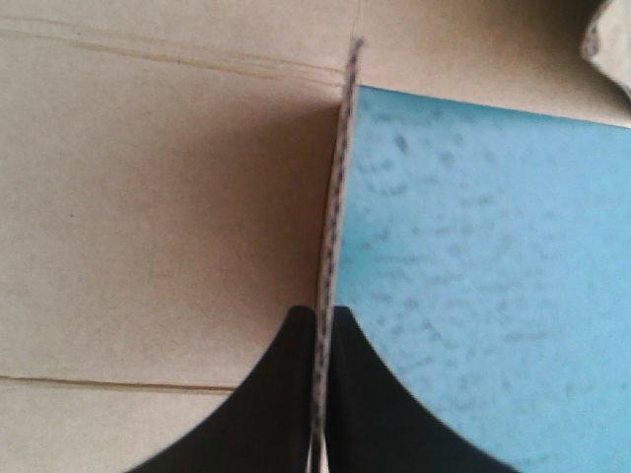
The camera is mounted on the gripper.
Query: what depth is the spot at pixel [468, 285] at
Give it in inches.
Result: about 6.5 inches
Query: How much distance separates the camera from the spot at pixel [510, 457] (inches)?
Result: about 7.0 inches
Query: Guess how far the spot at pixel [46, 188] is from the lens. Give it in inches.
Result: about 5.4 inches
